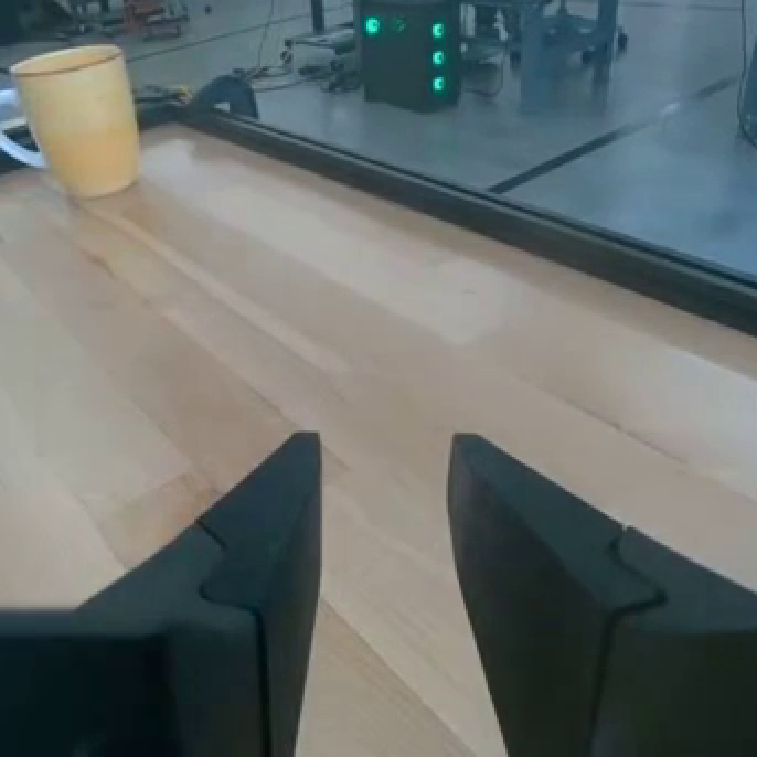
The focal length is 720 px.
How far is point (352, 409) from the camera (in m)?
0.330
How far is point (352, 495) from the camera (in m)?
0.285
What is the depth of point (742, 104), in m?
2.903
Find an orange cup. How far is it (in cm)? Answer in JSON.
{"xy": [76, 118], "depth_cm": 54.1}
